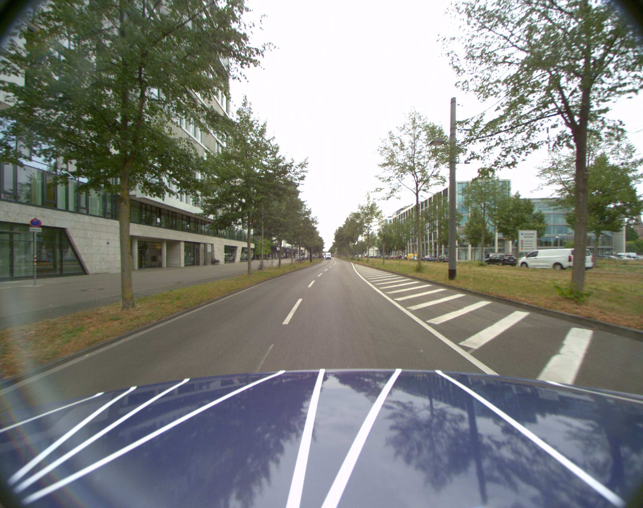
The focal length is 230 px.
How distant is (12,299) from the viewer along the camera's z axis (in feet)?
29.8

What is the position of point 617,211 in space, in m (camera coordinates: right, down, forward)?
(29.58, -4.49, 22.66)

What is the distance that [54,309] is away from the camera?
765 centimetres

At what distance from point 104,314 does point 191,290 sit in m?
4.29

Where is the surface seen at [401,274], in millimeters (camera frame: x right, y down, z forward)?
(5471, 1261, 15643)

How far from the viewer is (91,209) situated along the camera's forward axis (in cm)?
1826

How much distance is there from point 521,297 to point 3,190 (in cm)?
2605

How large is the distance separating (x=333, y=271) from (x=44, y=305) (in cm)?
1776

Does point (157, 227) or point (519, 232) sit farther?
point (519, 232)

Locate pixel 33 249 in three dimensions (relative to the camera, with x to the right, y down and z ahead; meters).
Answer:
(-18.59, -0.42, 14.51)

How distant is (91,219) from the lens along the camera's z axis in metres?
17.7

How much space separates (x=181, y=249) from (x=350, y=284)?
26.1 metres

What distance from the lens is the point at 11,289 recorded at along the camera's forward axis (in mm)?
11293

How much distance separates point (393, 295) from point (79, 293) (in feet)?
47.2

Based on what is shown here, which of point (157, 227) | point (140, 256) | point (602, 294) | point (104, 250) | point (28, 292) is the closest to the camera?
point (602, 294)

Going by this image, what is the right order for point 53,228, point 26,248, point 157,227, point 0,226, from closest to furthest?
point 0,226 → point 26,248 → point 53,228 → point 157,227

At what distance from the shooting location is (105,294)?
411 inches

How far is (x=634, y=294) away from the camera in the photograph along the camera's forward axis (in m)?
7.58

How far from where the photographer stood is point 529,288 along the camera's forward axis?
938cm

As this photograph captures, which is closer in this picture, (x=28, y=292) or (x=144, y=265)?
(x=28, y=292)

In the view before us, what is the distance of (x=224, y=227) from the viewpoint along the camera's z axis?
51.0 ft

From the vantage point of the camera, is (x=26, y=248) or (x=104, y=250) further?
(x=104, y=250)

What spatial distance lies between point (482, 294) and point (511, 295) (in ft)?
3.17
